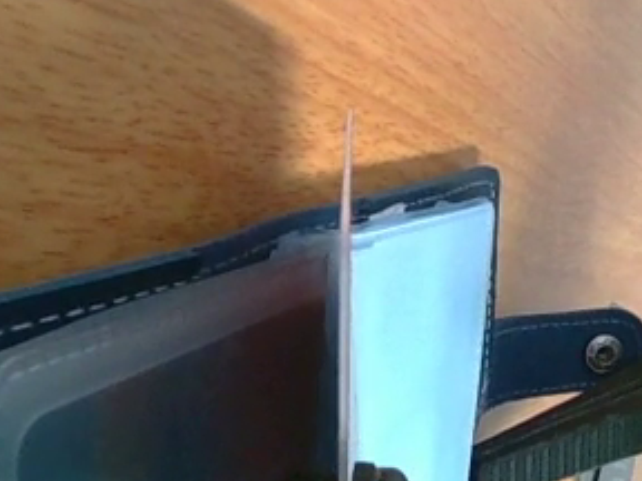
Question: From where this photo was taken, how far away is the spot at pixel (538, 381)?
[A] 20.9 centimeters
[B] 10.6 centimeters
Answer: A

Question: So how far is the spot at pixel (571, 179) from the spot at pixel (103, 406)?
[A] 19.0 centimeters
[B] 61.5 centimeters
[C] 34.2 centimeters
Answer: A

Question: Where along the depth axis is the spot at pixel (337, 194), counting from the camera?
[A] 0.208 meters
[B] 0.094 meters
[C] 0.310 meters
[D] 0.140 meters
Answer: D

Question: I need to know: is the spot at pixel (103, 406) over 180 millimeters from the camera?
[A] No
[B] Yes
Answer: A

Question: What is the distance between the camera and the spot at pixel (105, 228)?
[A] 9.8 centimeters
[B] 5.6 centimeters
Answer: A

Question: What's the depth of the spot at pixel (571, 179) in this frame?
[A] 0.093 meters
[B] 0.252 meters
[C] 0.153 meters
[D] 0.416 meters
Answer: B

